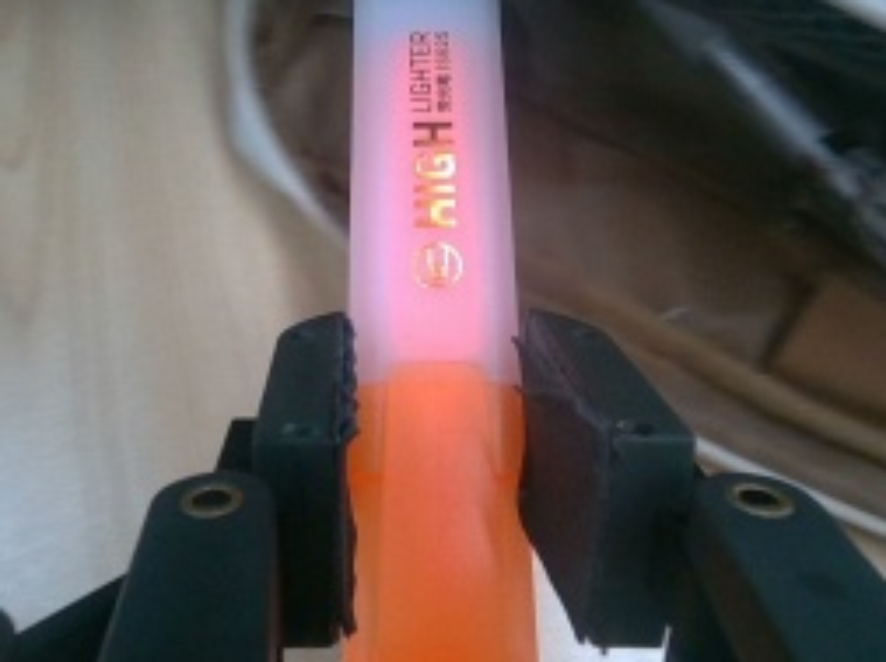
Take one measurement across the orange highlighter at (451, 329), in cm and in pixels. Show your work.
Physical size: about 1.9 cm
Opposite edges: (355, 329), (513, 329)
Size in pixels = 513 - 355 = 158 px
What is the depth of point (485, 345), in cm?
9.0
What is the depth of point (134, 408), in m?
0.146
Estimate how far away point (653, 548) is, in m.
0.071
